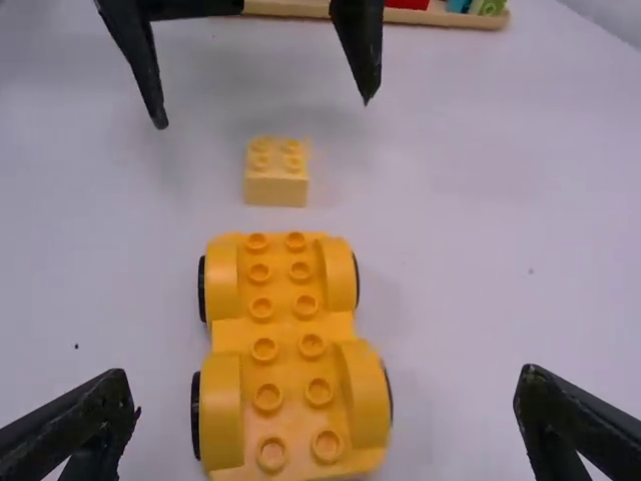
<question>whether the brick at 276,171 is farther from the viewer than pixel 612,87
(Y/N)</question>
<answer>N</answer>
